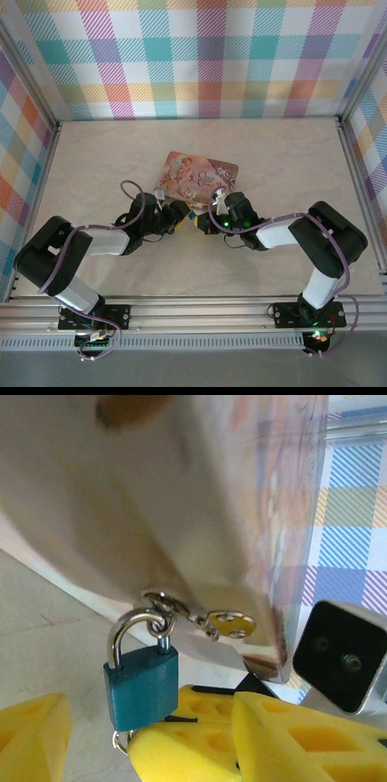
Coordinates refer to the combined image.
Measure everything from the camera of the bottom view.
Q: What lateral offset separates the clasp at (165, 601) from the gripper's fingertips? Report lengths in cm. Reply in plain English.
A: About 0.5 centimetres right, I think.
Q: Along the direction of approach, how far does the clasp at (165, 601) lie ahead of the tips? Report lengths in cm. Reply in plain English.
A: The clasp at (165, 601): 1.5 centimetres.
